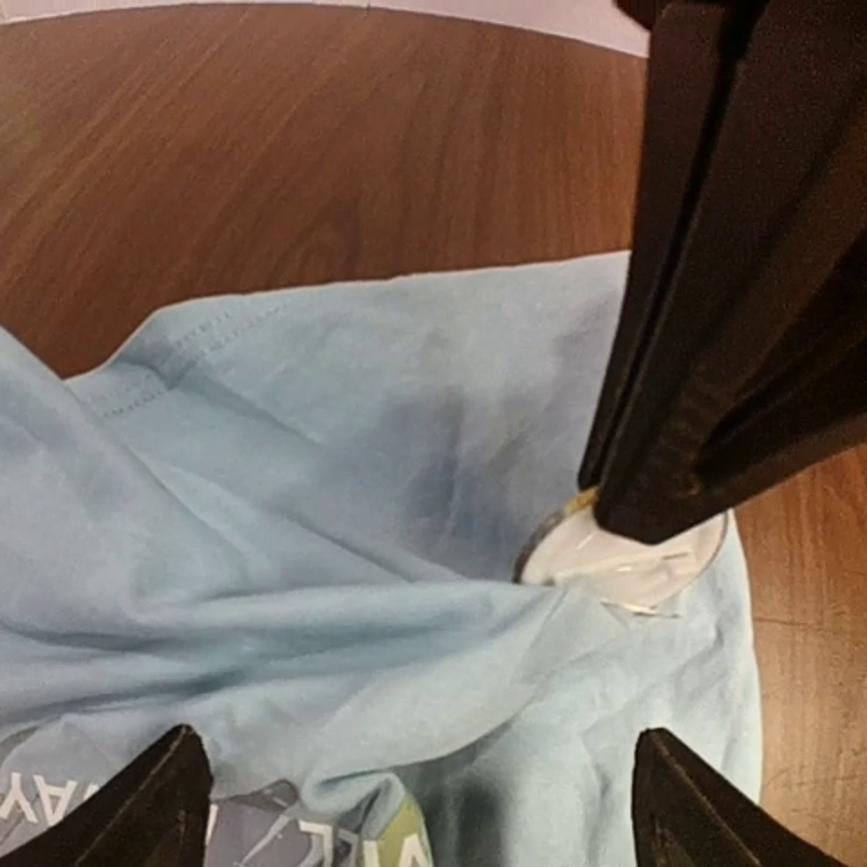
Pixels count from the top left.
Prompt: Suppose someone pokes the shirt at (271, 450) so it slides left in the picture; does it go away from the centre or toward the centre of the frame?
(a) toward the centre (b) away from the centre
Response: (b) away from the centre

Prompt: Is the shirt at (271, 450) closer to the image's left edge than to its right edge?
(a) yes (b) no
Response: (a) yes

